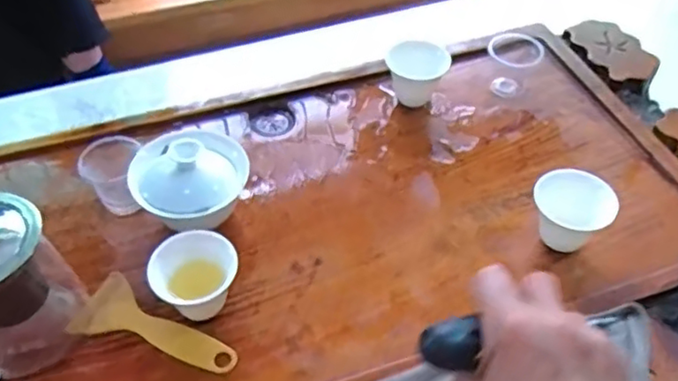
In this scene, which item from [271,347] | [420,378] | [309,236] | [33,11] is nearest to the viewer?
[420,378]

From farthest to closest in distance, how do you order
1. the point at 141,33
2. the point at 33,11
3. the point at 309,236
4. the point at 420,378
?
the point at 141,33 → the point at 33,11 → the point at 309,236 → the point at 420,378

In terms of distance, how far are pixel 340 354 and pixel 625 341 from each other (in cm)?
19.5

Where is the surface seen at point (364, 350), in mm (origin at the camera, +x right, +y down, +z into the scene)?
(18, 113, 448)

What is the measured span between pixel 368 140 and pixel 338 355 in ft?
0.726

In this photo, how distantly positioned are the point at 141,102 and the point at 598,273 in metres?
0.478

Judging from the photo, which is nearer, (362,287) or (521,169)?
(362,287)

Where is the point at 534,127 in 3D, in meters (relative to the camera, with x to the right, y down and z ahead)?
(0.185, -0.060, 0.603)

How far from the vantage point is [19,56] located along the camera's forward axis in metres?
0.921

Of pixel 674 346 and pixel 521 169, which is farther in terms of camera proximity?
pixel 521 169

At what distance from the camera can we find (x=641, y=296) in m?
0.470

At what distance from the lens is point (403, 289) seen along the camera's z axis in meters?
0.480

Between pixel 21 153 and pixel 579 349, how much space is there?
0.467 meters

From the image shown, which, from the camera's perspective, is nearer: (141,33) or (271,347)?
(271,347)

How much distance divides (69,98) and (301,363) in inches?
16.11

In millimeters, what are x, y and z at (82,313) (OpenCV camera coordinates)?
(-179, 86, 445)

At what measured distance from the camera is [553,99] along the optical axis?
0.626m

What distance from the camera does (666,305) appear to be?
1.568 feet

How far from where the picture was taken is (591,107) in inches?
24.28

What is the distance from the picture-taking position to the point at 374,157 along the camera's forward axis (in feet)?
1.902

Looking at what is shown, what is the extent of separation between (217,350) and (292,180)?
0.541ft

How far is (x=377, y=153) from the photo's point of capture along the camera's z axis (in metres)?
0.582

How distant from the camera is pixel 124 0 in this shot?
3.418 feet
